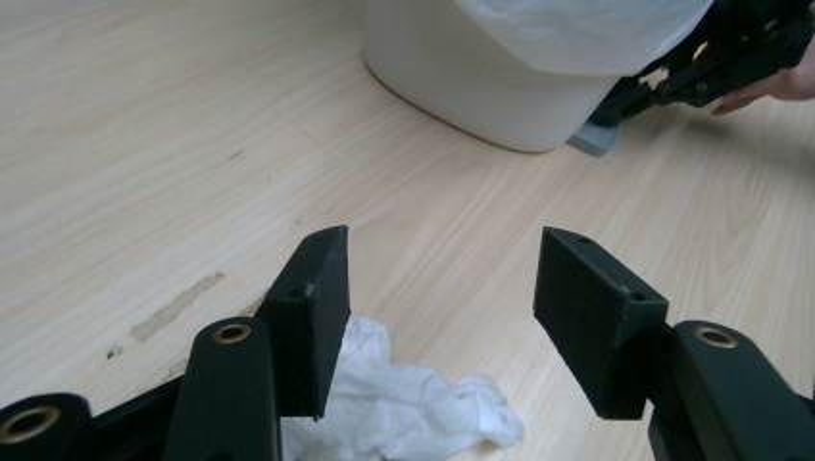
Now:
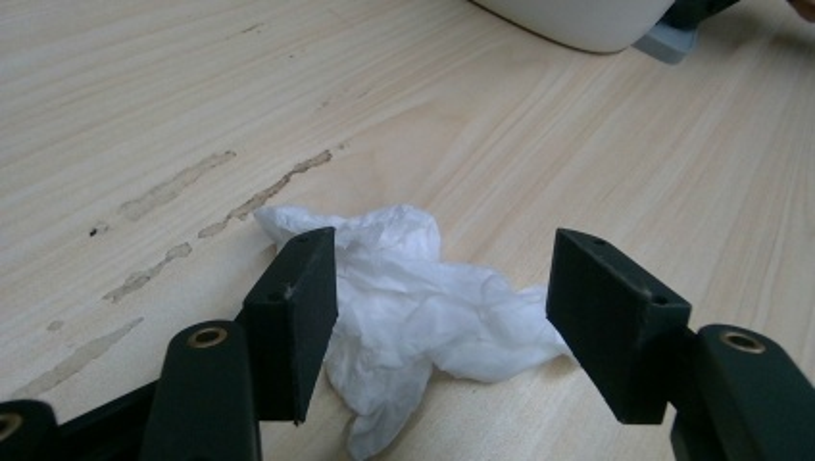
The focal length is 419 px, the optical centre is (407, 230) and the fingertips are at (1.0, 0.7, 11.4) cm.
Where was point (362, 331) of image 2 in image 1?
[324, 432]
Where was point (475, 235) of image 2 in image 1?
[421, 334]
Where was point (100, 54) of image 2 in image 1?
[112, 191]
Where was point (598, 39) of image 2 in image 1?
[532, 140]
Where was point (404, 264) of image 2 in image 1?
[358, 373]
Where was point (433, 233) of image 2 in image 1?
[384, 340]
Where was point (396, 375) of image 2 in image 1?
out of view
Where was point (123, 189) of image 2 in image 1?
[133, 313]
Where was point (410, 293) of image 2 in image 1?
[364, 396]
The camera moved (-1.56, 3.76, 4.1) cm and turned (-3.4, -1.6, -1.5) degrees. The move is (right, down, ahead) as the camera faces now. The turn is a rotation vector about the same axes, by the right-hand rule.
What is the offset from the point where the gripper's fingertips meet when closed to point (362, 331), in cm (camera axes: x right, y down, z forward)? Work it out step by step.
Match in image 1: (324, 432)
Lens distortion: small
Corrected for the turn = (324, 432) rotated by (3.4, 1.6, 1.5) degrees = (333, 399)
Parallax in y = 399 − 331 = 68 px
Pixels from centre = 399 − 230 = 169 px
Depth = (focal length × move down − pixels from centre × move ahead) / parallax = (419 × 3.76 − 169 × 4.1) / 68 = (1575.44 − 692.9) / 68 = 882.54 / 68 = 13.0 cm
Right of the camera = (x − centre x) × depth / focal length = (362 − 407) × 13.0 / 419 = -1.4 cm
Down from the camera = (y − centre y) × depth / focal length = (331 − 230) × 13.0 / 419 = 3.1 cm
Offset = (right, down, depth) − fingertips = (-1.4, 3.1, 13.0) − (1.0, 0.7, 11.4) = (-2.4, 2.4, 1.6) cm
Would closing now pinch that exact spot? no
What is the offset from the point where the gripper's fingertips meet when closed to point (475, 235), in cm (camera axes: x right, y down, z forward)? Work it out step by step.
Match in image 1: (421, 334)
Lens distortion: small
Corrected for the turn = (421, 334) rotated by (3.4, 1.6, 1.5) degrees = (430, 309)
Parallax in y = 309 − 235 = 74 px
Pixels from centre = 309 − 230 = 79 px
Depth = (focal length × move down − pixels from centre × move ahead) / parallax = (419 × 3.76 − 79 × 4.1) / 74 = (1575.44 − 323.9) / 74 = 1251.54 / 74 = 16.9 cm
Right of the camera = (x − centre x) × depth / focal length = (475 − 407) × 16.9 / 419 = 2.7 cm
Down from the camera = (y − centre y) × depth / focal length = (235 − 230) × 16.9 / 419 = 0.2 cm
Offset = (right, down, depth) − fingertips = (2.7, 0.2, 16.9) − (1.0, 0.7, 11.4) = (1.7, -0.5, 5.5) cm
Would closing now pinch that exact spot? no
